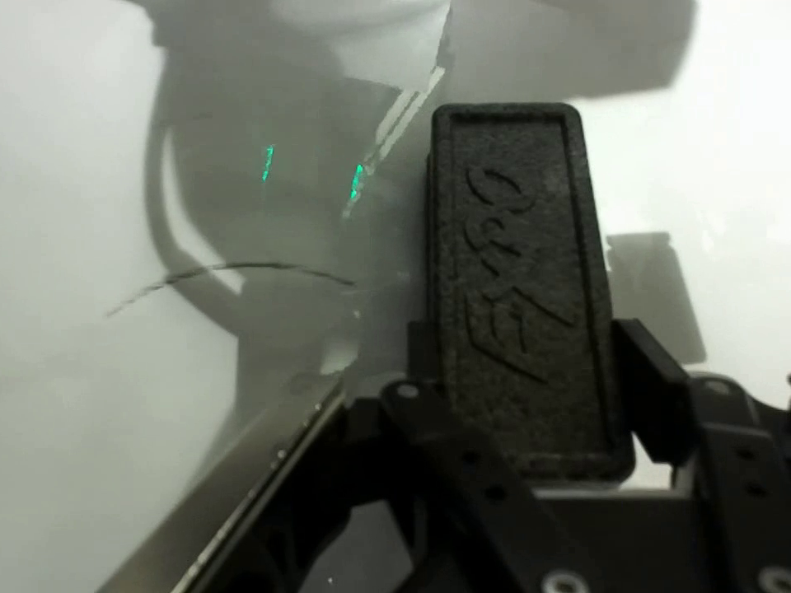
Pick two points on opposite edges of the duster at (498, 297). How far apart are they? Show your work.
True size ≈ 4.7 cm
Edge pixels: (428, 308), (607, 282)
Size in pixels = sqrt((607 - 428)^2 + (308 - 282)^2) = 181 px
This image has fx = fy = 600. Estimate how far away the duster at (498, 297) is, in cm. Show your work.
Depth = focal length * true size / size in pixels = 600 * 4.7 / 181 = 15.6 cm
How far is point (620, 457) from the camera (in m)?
0.138
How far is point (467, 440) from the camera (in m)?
0.100
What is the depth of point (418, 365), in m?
0.136
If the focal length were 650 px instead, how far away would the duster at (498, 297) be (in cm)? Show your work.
Depth = focal length * true size / size in pixels = 650 * 4.7 / 181 = 16.9 cm
